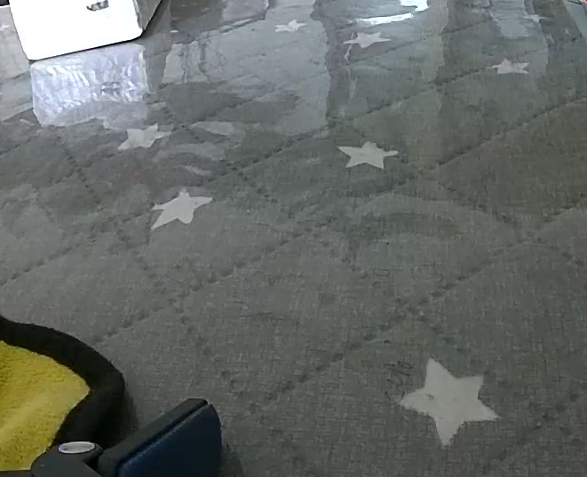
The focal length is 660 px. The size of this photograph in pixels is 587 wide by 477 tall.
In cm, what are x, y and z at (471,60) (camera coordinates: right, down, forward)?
(9.4, -9.6, 34.0)

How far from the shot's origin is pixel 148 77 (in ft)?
1.216

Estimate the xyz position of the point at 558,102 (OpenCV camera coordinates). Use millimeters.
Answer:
(123, -65, 292)

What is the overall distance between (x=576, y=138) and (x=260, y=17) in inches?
9.82

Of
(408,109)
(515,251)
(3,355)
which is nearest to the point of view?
(3,355)

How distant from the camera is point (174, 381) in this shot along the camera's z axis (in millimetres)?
183

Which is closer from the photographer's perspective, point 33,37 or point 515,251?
point 515,251

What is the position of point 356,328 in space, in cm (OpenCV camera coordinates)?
(1.8, 2.6, 19.0)

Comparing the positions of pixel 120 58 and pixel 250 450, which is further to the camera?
pixel 120 58

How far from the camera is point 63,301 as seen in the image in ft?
0.713

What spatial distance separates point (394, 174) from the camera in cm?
25.4

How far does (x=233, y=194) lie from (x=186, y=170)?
0.103 ft

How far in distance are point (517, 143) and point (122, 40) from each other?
0.937ft

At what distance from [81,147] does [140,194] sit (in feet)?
0.210

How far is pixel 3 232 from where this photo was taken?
0.847 feet

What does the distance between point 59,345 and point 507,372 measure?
0.129 metres

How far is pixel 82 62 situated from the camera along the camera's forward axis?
41.2 centimetres

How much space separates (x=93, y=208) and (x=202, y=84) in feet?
0.378

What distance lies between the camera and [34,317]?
0.213 m

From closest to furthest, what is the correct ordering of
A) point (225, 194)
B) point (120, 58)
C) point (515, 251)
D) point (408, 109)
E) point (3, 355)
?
point (3, 355), point (515, 251), point (225, 194), point (408, 109), point (120, 58)

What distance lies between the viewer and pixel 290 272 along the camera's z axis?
0.704 feet

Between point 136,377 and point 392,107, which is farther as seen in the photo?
point 392,107

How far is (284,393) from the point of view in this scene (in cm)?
17.5
